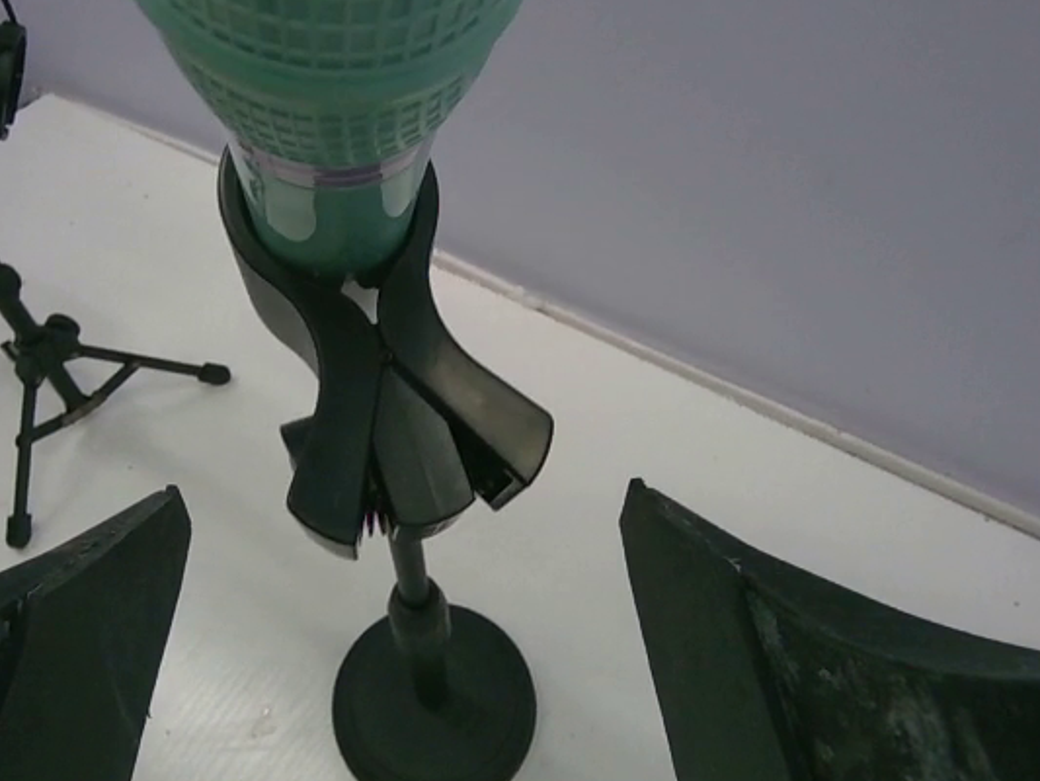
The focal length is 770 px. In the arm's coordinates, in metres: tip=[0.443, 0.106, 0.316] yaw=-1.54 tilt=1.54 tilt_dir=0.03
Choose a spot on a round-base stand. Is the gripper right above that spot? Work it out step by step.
Round-base stand: pixel (432, 760)
Going straight down, the gripper lands at: (403, 509)
Error right in the image ≈ -0.003 m
Error up in the image ≈ 0.024 m, after correcting for the viewing angle (in raw pixels, the point is below the landing spot)
Image right, in the arm's axes = (cos(yaw), sin(yaw)) = (cos(-1.54), sin(-1.54)) = (0.031, -1.000)
Image up, in the arm's axes = (-sin(yaw), cos(yaw)) = (1.000, 0.031)
Move = error right · image right + error up · image up = -0.003 · (0.031, -1.000) + 0.024 · (1.000, 0.031) = (0.024, 0.004) m
New position = tip + move = (0.443, 0.106) + (0.024, 0.004) = (0.467, 0.110) m
Distance to move = √(0.024² + 0.004²) = 0.024 m
Lined up (within 0.02 m)? 0.024 ≥ 0.02, so no
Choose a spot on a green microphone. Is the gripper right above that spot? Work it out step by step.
Green microphone: pixel (332, 47)
Going straight down, the gripper lands at: (403, 509)
Error right in the image ≈ -0.003 m
Error up in the image ≈ 0.005 m
Image right, in the arm's axes = (cos(yaw), sin(yaw)) = (cos(-1.54), sin(-1.54)) = (0.031, -1.000)
Image up, in the arm's axes = (-sin(yaw), cos(yaw)) = (1.000, 0.031)
Move = error right · image right + error up · image up = -0.003 · (0.031, -1.000) + 0.005 · (1.000, 0.031) = (0.005, 0.003) m
New position = tip + move = (0.443, 0.106) + (0.005, 0.003) = (0.448, 0.109) m
Distance to move = √(0.005² + 0.003²) = 0.006 m
Lined up (within 0.02 m)? 0.006 < 0.02, so yes
